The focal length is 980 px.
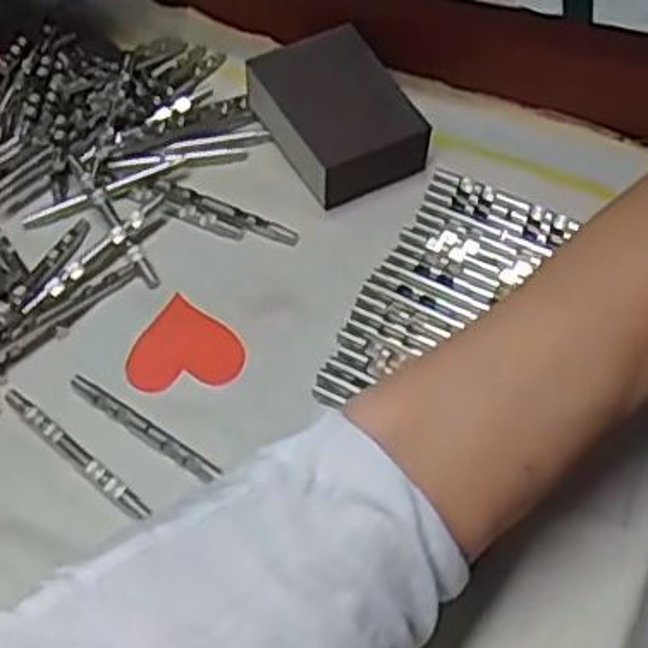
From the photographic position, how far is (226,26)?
0.43m

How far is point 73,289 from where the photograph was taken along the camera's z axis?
354 millimetres

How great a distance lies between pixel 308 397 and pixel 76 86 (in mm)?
177

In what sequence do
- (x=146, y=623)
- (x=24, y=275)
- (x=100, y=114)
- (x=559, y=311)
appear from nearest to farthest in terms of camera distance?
(x=146, y=623) → (x=559, y=311) → (x=24, y=275) → (x=100, y=114)

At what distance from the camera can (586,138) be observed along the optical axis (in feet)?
1.33

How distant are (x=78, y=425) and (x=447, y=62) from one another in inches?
8.30

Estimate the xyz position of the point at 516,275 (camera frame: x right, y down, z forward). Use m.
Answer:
(0.070, -0.018, 0.354)

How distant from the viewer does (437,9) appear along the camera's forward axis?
408 mm

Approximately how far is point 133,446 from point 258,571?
0.11 meters

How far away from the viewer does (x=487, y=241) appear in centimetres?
36.5

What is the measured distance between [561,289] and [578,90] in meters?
0.15

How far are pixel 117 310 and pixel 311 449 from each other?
138 mm

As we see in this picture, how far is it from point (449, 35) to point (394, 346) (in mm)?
146

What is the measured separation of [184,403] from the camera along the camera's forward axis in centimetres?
33.0

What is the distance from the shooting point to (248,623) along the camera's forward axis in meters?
0.21

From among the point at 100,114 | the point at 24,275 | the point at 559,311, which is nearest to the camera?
the point at 559,311

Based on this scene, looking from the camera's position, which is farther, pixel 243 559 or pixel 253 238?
pixel 253 238

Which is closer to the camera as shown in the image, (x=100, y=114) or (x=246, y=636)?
(x=246, y=636)

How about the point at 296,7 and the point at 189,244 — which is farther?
the point at 296,7

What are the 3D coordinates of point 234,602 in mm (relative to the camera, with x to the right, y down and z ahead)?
(-19, 60, 215)

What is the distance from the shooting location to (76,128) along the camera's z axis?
0.40 m

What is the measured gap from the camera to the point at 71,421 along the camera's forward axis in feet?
1.07

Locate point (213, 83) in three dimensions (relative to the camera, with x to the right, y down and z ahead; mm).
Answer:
(-48, -104, 418)
